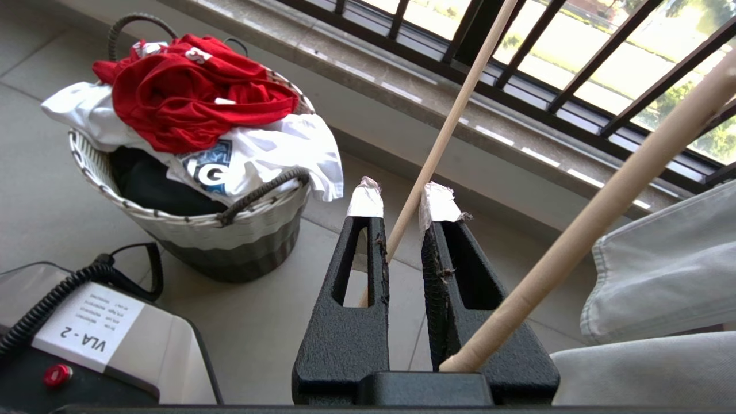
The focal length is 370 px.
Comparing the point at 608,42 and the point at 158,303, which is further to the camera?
the point at 158,303

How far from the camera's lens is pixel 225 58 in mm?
576

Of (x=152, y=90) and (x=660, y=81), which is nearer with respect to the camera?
(x=152, y=90)

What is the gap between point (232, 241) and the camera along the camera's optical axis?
1.952 ft

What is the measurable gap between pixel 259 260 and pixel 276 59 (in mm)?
454

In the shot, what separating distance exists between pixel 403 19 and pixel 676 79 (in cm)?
51.3

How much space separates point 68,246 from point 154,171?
414 millimetres

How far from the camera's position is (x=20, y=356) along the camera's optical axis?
0.49 m

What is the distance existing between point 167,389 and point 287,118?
1.418ft

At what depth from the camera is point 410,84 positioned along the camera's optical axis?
2.715 ft

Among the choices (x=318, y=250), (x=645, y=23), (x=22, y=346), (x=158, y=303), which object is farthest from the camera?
(x=318, y=250)

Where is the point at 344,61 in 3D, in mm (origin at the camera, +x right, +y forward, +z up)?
(-57, 817, 323)

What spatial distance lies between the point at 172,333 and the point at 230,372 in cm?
26.0

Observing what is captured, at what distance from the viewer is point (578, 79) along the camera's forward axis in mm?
730

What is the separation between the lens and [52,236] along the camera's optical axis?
0.79 metres

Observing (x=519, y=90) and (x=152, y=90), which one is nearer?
(x=152, y=90)

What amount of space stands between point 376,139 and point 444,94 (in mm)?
206

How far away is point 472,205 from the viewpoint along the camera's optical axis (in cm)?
103.5

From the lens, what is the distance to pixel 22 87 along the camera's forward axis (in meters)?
0.93

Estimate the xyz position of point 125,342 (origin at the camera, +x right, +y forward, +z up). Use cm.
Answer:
(-34.0, 51.5, -18.5)

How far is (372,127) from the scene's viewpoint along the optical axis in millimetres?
921

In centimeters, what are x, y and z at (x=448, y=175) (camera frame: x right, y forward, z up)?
(20.0, 96.5, 8.7)

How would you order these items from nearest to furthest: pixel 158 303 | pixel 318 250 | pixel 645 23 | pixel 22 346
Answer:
pixel 22 346, pixel 645 23, pixel 158 303, pixel 318 250
